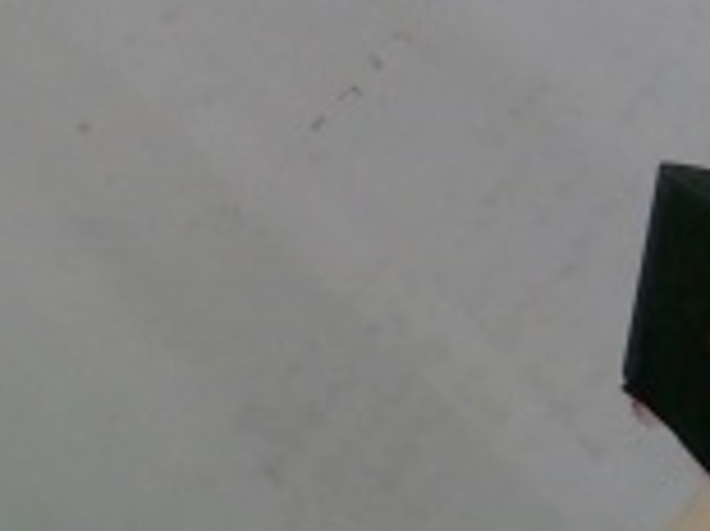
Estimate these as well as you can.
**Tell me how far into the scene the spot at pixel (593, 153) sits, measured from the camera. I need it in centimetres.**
about 26 centimetres

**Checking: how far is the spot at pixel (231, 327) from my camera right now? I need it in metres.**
about 0.24 metres

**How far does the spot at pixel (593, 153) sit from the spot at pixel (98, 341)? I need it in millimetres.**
about 128 millimetres

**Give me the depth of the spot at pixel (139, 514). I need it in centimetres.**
about 24 centimetres

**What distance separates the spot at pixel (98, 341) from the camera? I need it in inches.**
about 10 inches

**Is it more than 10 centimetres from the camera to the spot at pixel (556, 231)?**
yes

